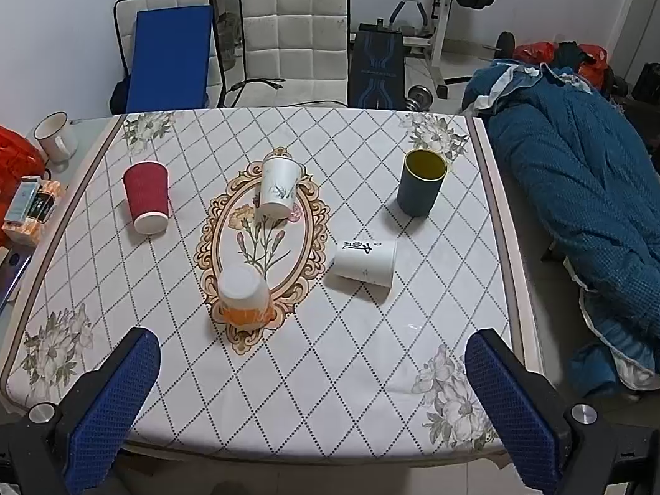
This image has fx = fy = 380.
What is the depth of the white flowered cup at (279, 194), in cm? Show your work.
True size ≈ 10.9 cm
Edge pixels: (277, 220), (284, 155)
Size in the image = sqrt((284 - 277)^2 + (220 - 155)^2) = 65 px
Depth = focal length * true size / size in the image = 380 * 10.9 / 65 = 63.7 cm
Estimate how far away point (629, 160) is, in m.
1.164
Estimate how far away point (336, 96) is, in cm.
135.1
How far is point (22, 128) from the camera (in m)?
0.819
